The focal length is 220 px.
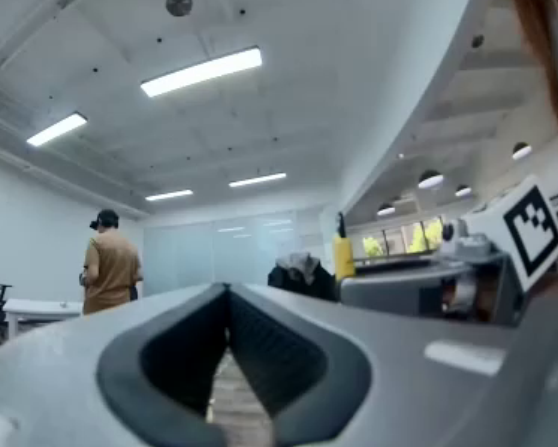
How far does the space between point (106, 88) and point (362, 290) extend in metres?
3.471

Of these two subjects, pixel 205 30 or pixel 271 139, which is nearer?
pixel 205 30

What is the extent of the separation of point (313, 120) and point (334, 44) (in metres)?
1.668

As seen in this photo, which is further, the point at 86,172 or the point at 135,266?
the point at 86,172

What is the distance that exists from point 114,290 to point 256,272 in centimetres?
364.4

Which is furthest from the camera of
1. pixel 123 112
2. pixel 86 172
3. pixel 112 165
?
pixel 112 165

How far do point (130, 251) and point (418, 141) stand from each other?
18.017 ft

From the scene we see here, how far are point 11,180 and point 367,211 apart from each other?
7866mm

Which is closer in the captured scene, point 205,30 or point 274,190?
point 205,30

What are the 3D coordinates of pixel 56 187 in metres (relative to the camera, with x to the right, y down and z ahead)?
(-3.887, -0.457, 2.726)

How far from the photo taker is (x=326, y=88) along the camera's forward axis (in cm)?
316.4

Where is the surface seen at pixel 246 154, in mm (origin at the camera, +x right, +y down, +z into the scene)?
(-639, -1400, 4443)

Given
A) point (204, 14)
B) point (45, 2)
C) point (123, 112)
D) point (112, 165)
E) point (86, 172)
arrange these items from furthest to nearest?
1. point (112, 165)
2. point (86, 172)
3. point (123, 112)
4. point (204, 14)
5. point (45, 2)

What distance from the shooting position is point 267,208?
5.114 meters

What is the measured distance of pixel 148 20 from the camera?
1.403 m

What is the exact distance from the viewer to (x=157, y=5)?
128.4cm

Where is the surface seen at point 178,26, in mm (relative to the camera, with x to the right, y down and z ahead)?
(-926, -2024, 1595)

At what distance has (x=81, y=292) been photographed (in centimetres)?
321.4

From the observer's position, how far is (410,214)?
6443 mm

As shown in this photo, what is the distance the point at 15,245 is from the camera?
1.987m

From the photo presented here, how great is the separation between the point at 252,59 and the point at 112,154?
12.277 ft

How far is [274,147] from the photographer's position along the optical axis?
4.447 meters

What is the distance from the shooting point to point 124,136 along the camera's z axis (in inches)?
123.96
